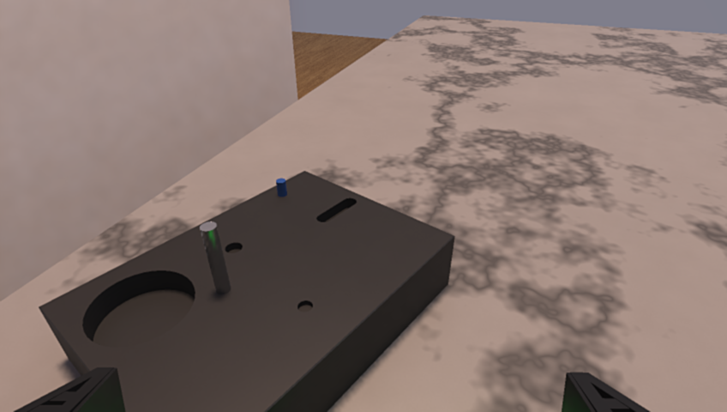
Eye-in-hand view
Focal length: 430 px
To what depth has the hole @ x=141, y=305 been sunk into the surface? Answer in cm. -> approximately 1.3 cm
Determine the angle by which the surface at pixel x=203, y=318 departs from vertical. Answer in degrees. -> approximately 90 deg
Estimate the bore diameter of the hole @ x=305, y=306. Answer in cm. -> approximately 0.7 cm
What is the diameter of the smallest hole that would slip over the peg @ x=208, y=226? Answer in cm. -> approximately 0.7 cm
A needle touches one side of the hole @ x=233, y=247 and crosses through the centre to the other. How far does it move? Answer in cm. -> approximately 0.9 cm
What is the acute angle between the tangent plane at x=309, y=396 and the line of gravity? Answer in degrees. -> approximately 0 deg
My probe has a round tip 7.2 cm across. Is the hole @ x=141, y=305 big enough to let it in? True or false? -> false
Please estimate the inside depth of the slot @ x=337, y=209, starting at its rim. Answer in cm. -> approximately 0.7 cm
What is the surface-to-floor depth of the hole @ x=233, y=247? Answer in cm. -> approximately 0.5 cm
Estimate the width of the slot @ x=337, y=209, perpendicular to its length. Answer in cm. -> approximately 0.9 cm
